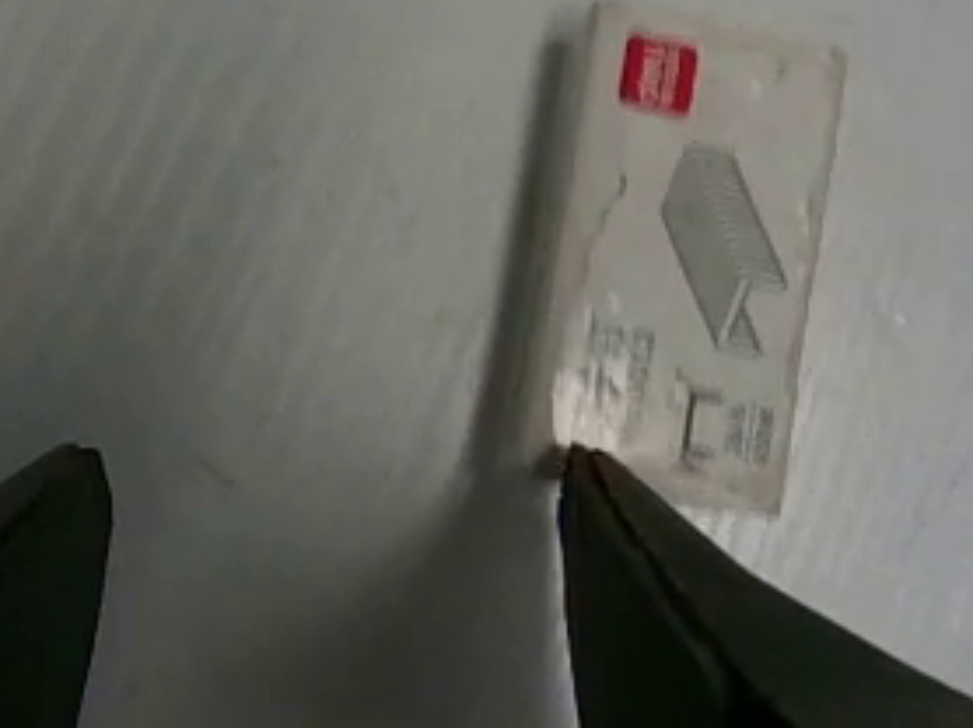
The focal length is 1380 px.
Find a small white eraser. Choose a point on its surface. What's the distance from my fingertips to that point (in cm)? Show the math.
Where the fingertips would meet: pixel (331, 485), depth: about 14.9 cm
Small white eraser: pixel (687, 232), depth: about 15.0 cm
Forward = object depth - fingertip depth = 15.0 - 14.9 = 0.1 cm
Right of the fingertips: about 3.9 cm
Down from the fingertips: about -2.7 cm
Total distance = sqrt(forward^2 + right^2 + down^2) = sqrt(0.1^2 + 3.9^2 + (-2.7)^2) = 4.7 cm
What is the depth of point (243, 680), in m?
0.158
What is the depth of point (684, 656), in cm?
9.3
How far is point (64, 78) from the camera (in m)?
0.165
